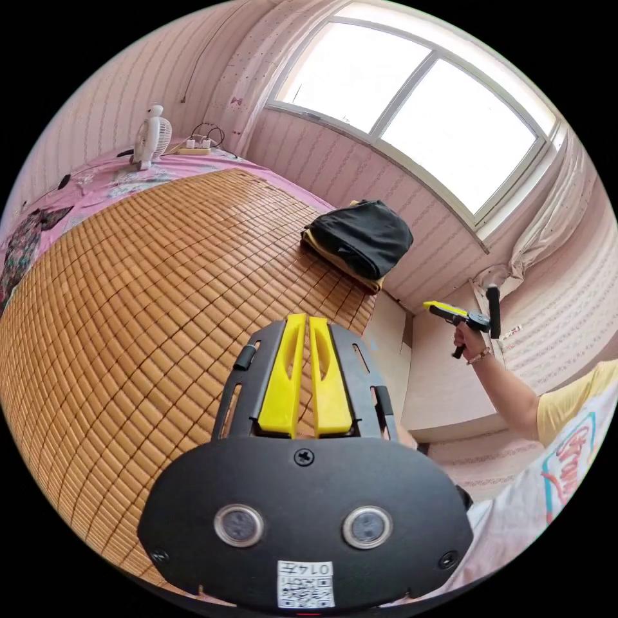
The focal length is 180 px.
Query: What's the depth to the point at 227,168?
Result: 60.8 cm.
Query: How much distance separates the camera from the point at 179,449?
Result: 15.7 cm.
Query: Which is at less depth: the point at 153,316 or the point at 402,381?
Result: The point at 153,316.
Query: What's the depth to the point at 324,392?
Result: 7.3 cm.
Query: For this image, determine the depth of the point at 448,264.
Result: 111.5 cm.
